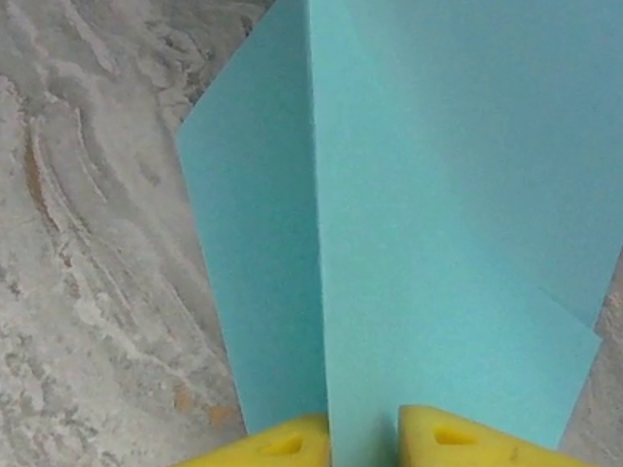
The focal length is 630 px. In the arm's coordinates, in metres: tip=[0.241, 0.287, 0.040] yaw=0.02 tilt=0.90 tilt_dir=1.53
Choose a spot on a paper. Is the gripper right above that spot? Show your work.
Paper: pixel (494, 34)
Spot straight below the gripper: (368, 442)
Error right in the image ≈ 0.029 m
Error up in the image ≈ 0.082 m
Image right, in the arm's axes = (cos(yaw), sin(yaw)) = (cos(0.02), sin(0.02)) = (1.000, 0.020)
Image up, in the arm's axes = (-sin(yaw), cos(yaw)) = (-0.020, 1.000)
Move = error right × image right + error up × image up = 0.029 × (1.000, 0.020) + 0.082 × (-0.020, 1.000) = (0.027, 0.083) m
Goal = tip + move = (0.241, 0.287) + (0.027, 0.083) = (0.268, 0.370) m
Length of the move = √(0.027² + 0.083²) = 0.087 m
Lined up (within 0.02 m)? 0.087 ≥ 0.02, so no
